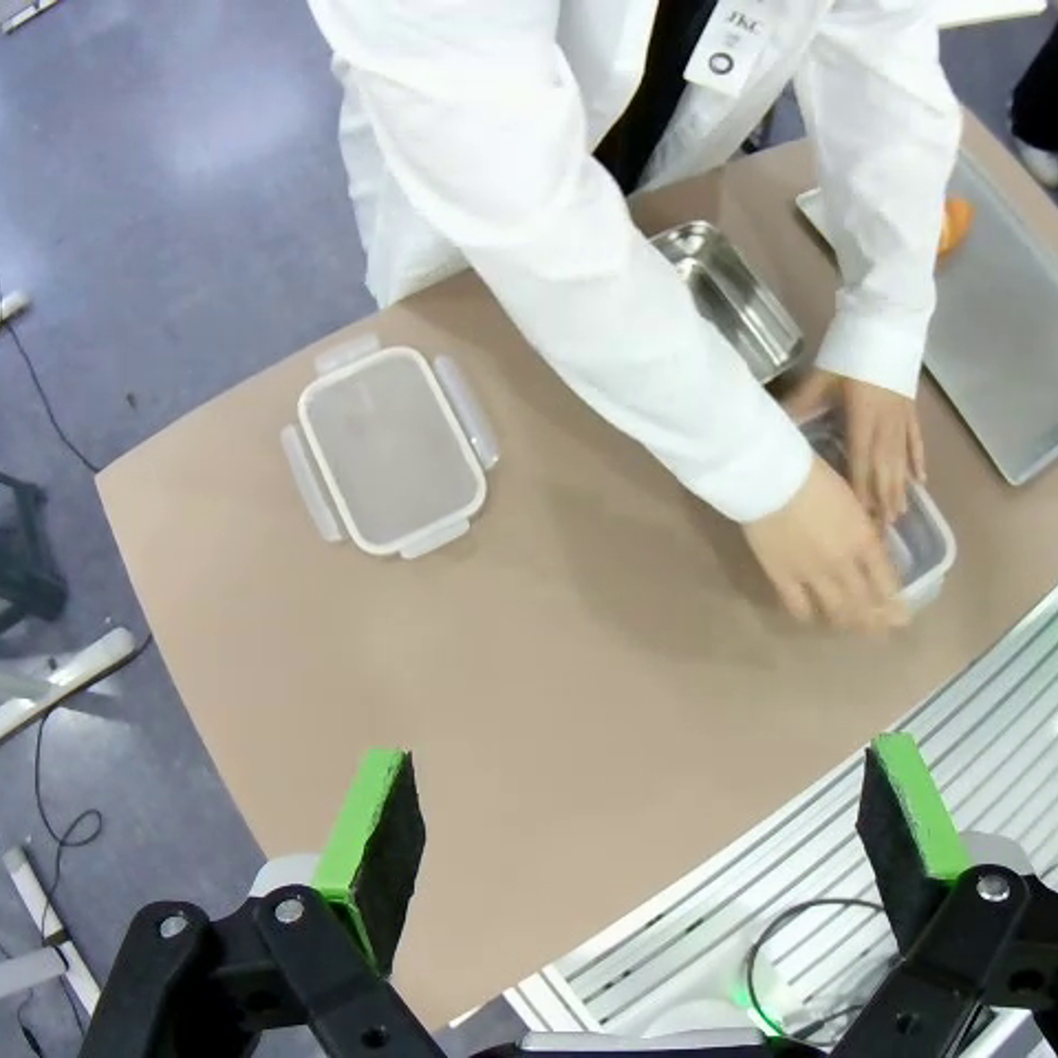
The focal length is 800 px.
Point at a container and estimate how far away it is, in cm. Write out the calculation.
Position in the image: (726, 287)
Edges: (674, 227), (789, 367)
Size in pixels = sqrt((789 - 674)^2 + (367 - 227)^2) = 181 px
Actual size ≈ 18.4 cm
Distance from the camera = focal length * actual size / size in pixels = 800 * 18.4 / 181 = 81.3 cm
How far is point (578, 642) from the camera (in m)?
0.682
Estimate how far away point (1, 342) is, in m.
1.544
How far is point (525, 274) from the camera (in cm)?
48.8
